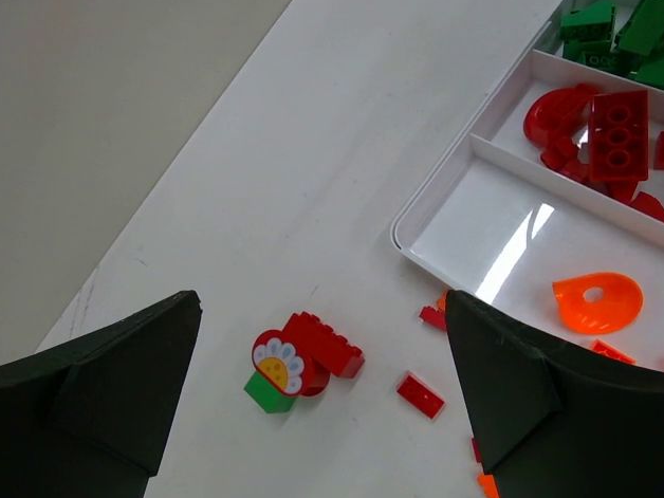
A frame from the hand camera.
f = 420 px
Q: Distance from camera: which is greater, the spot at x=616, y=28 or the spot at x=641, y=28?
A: spot at x=616, y=28
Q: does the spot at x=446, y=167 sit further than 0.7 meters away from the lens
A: no
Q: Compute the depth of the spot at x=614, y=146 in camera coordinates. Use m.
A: 0.270
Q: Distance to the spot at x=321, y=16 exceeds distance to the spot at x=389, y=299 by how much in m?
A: 0.138
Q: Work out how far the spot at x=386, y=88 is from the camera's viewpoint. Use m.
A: 0.411
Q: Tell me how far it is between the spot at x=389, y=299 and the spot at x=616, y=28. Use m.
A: 0.272
